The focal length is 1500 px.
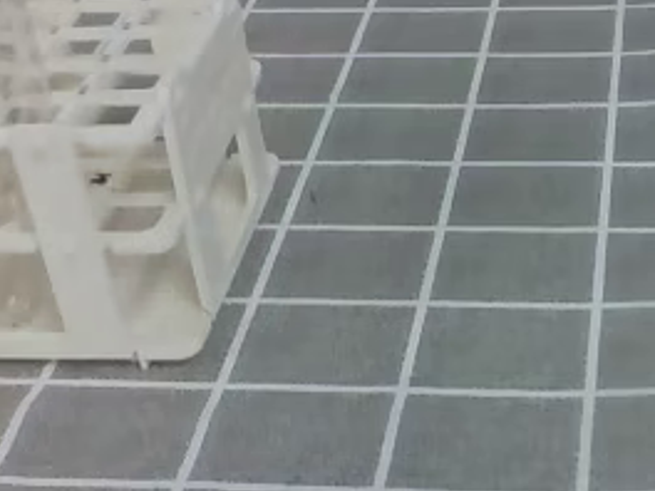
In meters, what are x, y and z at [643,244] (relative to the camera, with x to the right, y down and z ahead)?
(0.090, -0.001, 0.426)

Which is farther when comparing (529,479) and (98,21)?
(98,21)

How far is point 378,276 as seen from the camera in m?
0.425

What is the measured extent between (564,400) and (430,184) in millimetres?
116

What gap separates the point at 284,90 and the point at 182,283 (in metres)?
0.149

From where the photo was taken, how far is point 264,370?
0.393 m

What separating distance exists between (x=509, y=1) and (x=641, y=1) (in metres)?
0.049

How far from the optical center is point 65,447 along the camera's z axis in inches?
14.74

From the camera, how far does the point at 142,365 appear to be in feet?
1.310

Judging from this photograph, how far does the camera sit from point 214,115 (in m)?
0.410

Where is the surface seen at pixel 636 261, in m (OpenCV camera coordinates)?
(0.086, 0.004, 0.419)

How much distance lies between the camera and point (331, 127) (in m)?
0.506

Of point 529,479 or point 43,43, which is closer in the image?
point 529,479

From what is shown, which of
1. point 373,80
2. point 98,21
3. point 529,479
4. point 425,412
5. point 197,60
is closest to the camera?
point 529,479

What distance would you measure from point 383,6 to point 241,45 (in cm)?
16.0

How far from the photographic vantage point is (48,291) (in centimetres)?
39.7

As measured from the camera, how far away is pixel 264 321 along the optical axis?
0.412 m

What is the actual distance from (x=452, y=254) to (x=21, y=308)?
119mm

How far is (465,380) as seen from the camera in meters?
0.379

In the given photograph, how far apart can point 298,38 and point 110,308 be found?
202mm

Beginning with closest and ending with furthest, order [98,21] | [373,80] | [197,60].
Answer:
[197,60] < [98,21] < [373,80]

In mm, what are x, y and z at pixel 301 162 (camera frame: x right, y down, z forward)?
(-8, -26, 487)

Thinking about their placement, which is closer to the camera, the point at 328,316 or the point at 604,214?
the point at 328,316
